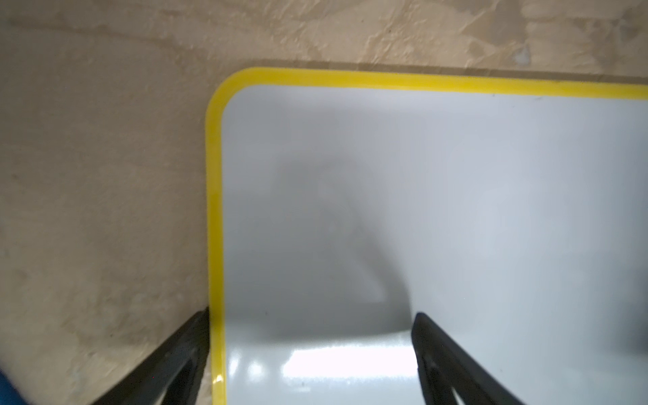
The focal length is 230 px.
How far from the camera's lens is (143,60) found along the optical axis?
2.98 inches

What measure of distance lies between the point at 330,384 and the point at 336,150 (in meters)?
0.088

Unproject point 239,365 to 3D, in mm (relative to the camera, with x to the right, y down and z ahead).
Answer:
(-29, 62, 89)

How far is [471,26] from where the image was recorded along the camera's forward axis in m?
0.082

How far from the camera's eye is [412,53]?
0.082 metres

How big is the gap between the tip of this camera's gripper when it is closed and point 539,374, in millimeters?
97

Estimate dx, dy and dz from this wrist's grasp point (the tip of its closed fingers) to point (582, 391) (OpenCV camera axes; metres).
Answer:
(0.115, 0.028, 0.002)

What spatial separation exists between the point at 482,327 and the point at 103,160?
155mm

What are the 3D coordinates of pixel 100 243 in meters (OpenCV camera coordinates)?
(-0.076, 0.016, 0.080)

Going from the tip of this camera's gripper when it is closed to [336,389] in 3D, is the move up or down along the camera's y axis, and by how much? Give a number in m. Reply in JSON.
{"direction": "down", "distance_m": 0.023}

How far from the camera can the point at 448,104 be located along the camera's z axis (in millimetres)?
83

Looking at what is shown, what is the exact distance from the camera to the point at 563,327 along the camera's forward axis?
94 mm

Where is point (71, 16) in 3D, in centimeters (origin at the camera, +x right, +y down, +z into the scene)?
(-7.8, -5.5, 7.3)

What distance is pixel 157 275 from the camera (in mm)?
83

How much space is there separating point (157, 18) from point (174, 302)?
93 mm

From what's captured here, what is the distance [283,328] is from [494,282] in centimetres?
8.6

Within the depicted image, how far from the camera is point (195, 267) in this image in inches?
3.30

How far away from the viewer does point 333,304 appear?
8.9 centimetres

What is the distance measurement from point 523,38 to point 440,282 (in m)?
0.091

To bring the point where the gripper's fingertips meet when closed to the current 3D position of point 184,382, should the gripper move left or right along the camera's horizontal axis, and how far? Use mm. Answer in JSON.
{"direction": "left", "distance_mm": 45}

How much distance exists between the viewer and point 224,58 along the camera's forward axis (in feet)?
0.255

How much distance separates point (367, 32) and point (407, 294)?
9.3 cm

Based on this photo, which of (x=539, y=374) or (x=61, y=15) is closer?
(x=61, y=15)
